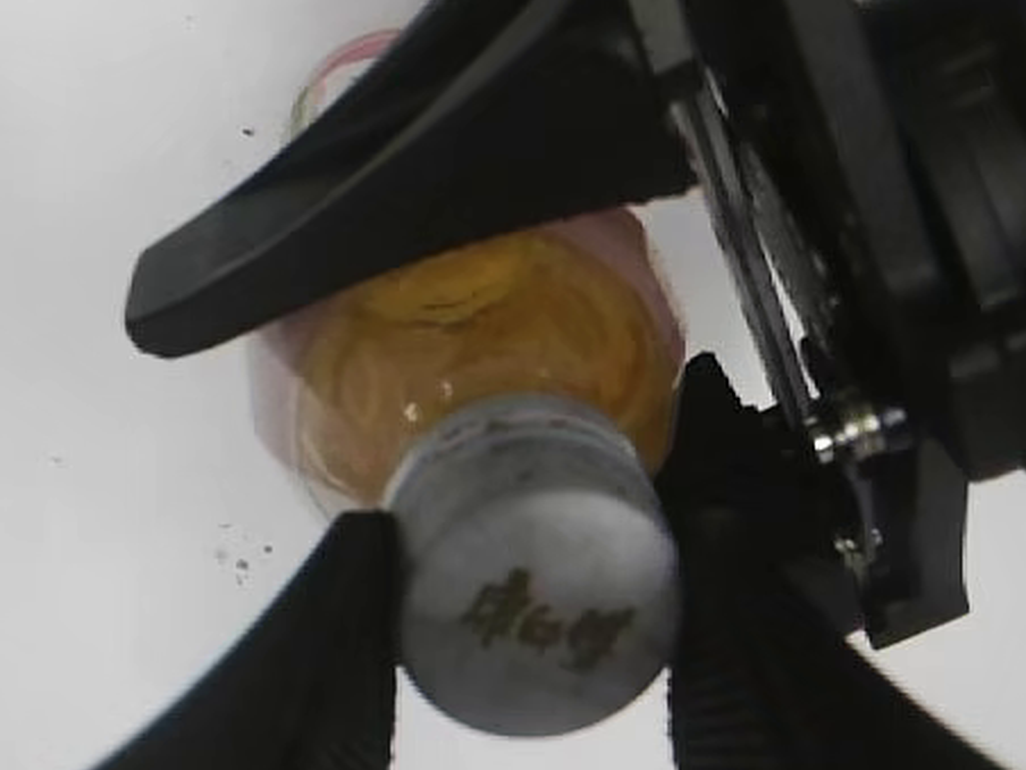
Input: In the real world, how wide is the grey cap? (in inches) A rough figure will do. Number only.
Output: 1
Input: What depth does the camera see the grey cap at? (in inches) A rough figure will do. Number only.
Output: 4
